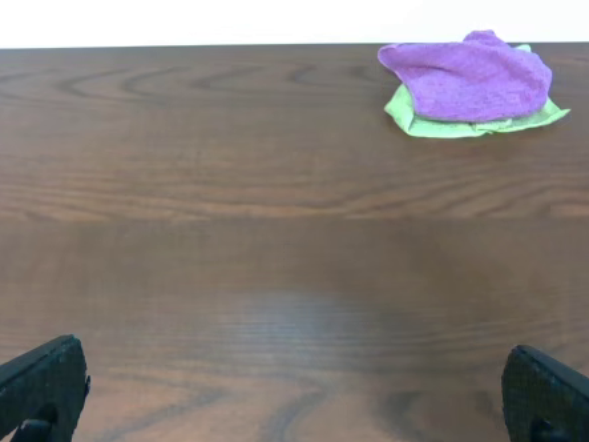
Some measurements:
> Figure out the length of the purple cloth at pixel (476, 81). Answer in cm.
That's around 17.0 cm.
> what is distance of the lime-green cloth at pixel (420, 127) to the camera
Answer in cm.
Around 54.1 cm.
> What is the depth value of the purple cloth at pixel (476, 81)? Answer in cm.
54.2 cm or so.
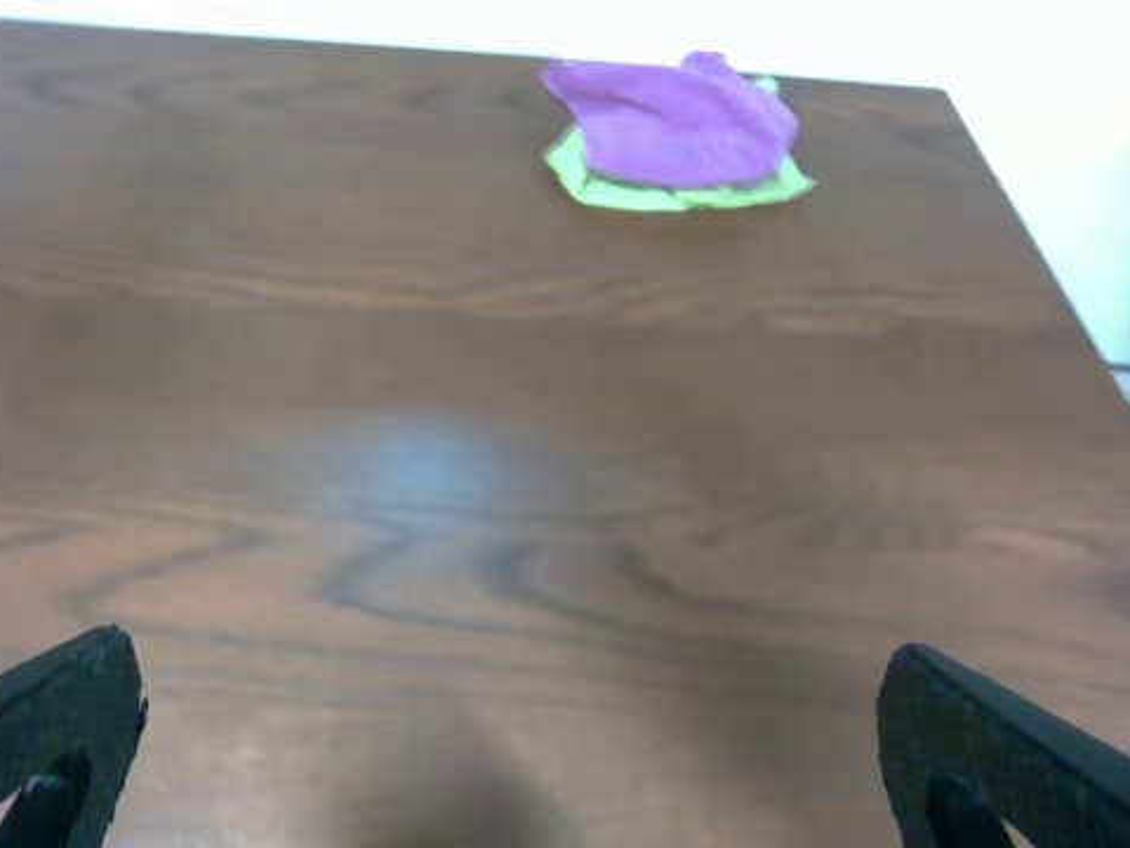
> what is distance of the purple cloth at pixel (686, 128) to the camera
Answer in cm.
Around 63.7 cm.
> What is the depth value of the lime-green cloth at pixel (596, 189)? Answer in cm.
63.6 cm or so.
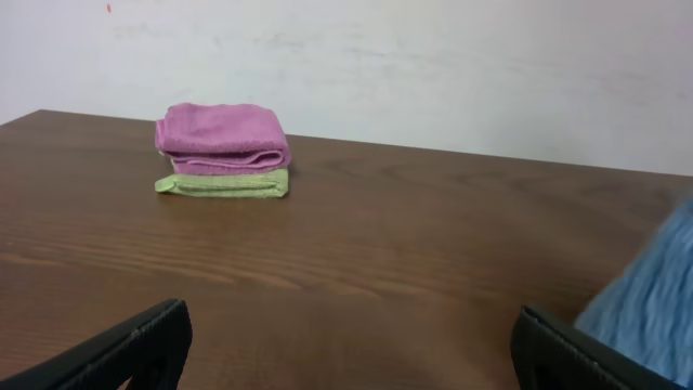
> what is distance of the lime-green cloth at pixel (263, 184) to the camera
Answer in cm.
Around 43.9 cm.
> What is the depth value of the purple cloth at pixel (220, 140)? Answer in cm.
42.9 cm or so.
